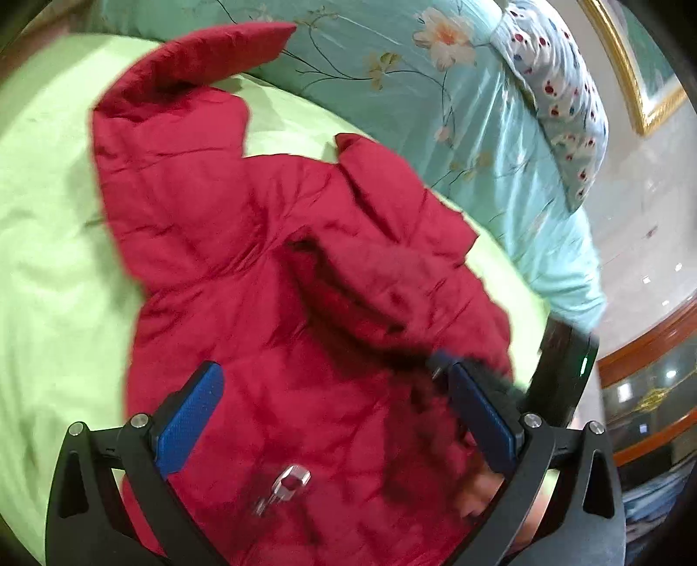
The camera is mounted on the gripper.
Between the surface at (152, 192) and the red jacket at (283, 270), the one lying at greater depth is the red jacket at (283, 270).
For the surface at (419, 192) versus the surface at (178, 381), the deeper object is the surface at (419, 192).
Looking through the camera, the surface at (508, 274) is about 25 inches away.
